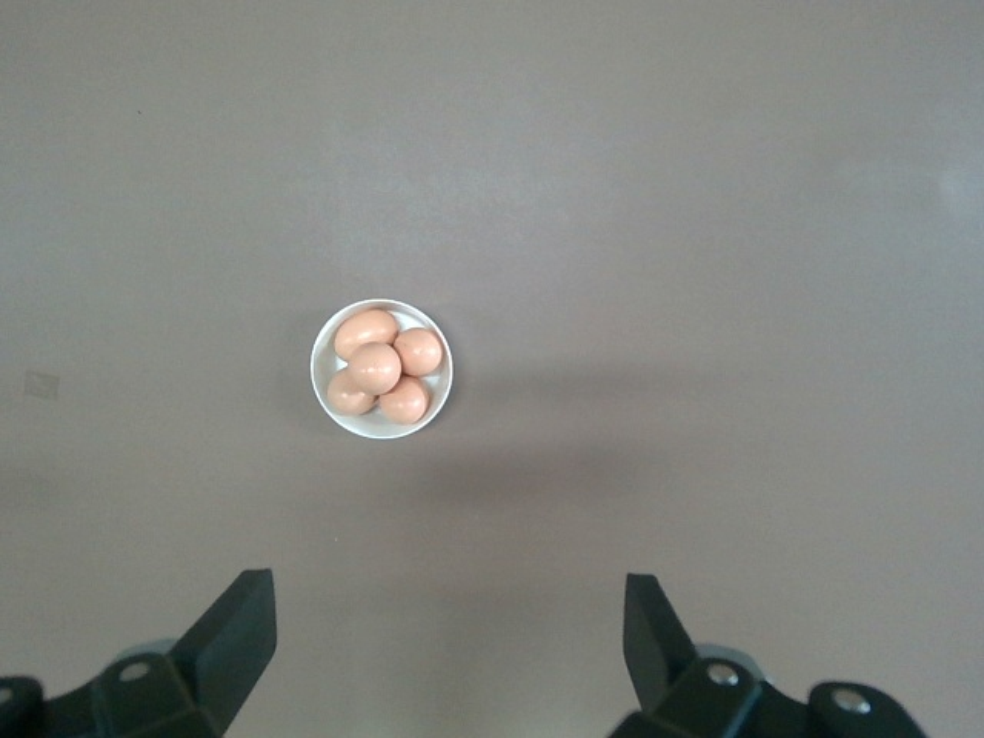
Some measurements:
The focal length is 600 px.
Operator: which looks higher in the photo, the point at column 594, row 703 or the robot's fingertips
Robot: The robot's fingertips
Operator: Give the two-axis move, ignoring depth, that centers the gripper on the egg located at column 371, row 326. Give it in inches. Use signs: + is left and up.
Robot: 3.6, 2.3
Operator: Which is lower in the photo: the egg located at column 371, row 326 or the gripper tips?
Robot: The gripper tips
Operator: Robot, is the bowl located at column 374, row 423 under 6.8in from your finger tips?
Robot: No
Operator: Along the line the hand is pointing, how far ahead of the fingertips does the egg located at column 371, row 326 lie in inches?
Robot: 13.8
